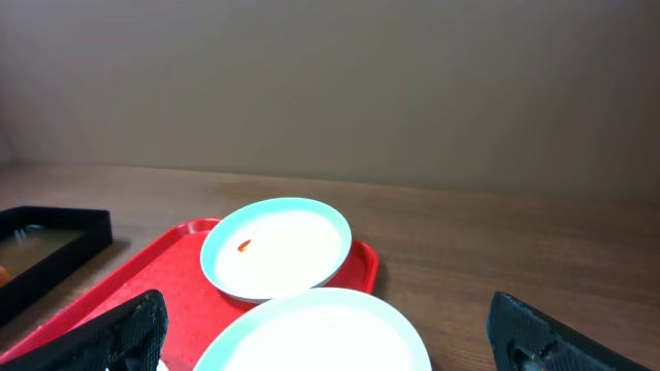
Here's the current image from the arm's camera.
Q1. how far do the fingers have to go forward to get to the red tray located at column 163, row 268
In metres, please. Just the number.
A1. 0.262

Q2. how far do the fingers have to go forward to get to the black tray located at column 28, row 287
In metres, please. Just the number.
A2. 0.206

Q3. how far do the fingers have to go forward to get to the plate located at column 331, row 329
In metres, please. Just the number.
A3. 0.149

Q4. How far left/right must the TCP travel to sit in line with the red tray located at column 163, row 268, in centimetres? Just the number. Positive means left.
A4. 20.7

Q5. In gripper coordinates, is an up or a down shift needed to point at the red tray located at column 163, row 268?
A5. down

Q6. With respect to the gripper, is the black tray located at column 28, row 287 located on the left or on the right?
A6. left

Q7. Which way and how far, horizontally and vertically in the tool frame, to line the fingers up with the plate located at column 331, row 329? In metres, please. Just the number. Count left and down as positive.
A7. (-0.003, 0.174)

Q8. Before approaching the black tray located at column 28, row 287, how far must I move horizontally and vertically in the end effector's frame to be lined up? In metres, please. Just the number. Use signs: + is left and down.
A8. (0.324, 0.179)

